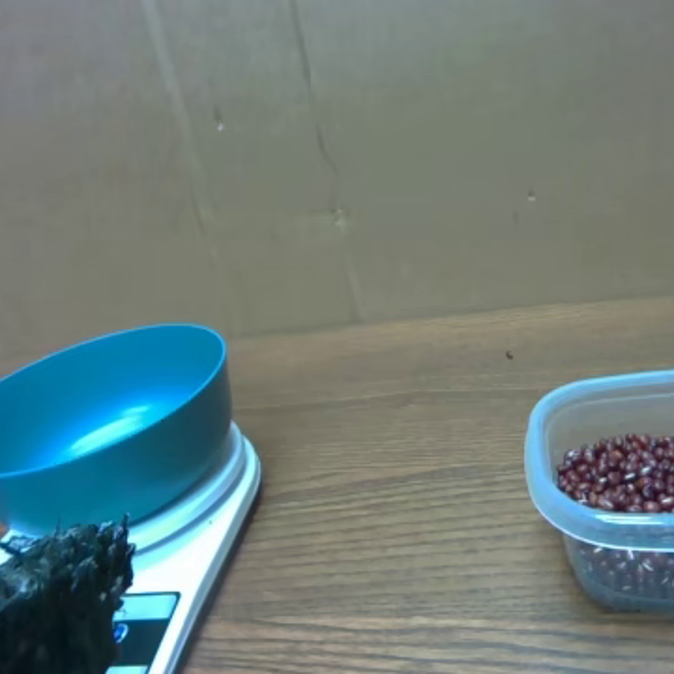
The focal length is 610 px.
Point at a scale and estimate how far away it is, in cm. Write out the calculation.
Position in the image: (188, 536)
Edge pixels: (129, 528), (220, 571)
Size in the image = √((220 - 129)² + (571 - 528)²) = 101 px
Actual size ≈ 5.7 cm
Distance from the camera = focal length × actual size / size in the image = 610 × 5.7 / 101 = 34.4 cm
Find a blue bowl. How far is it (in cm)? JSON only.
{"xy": [87, 474], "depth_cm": 30.4}
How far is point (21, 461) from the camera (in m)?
0.391
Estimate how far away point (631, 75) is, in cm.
52.5
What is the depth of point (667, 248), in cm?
58.6
